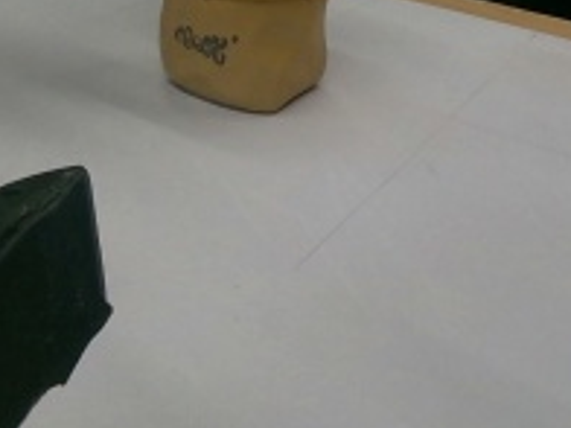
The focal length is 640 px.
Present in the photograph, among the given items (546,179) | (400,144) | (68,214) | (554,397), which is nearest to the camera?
(68,214)

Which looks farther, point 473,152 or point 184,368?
point 473,152

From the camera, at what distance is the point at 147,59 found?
365 millimetres

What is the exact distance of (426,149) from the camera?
28.7 centimetres

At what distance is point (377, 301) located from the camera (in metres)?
0.211

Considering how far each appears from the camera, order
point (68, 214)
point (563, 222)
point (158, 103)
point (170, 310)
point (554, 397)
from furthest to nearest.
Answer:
1. point (158, 103)
2. point (563, 222)
3. point (170, 310)
4. point (554, 397)
5. point (68, 214)

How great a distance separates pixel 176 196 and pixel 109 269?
0.151ft

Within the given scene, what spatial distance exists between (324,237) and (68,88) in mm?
175

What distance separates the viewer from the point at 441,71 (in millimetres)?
355

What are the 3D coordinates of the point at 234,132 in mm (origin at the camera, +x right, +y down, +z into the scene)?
(-23, -38, 300)

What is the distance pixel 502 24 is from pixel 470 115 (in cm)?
14.7

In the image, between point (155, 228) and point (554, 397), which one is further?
point (155, 228)

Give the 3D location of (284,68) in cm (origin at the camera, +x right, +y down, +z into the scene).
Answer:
(0.0, -7.0, 30.2)

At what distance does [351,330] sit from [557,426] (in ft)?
0.216

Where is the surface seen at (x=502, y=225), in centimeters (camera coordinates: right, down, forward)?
(8.5, 0.5, 24.1)

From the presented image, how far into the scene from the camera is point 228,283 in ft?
0.720

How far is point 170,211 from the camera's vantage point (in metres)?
0.251

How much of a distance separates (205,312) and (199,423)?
4.0 centimetres

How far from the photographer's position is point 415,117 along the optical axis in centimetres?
31.0

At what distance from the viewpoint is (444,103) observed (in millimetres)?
324

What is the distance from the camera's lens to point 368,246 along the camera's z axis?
234mm

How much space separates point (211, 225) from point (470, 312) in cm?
10.1

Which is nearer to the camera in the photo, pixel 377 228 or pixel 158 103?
pixel 377 228
